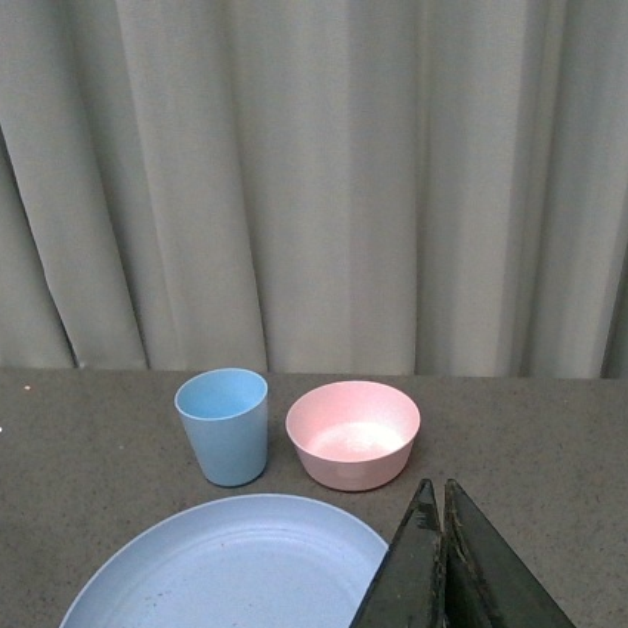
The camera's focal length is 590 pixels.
width across the bowl at <352, 429> = 4.4 inches
the cup at <220, 405> - width = 2.6 inches
range to the cup at <220, 405> = 20.8 inches
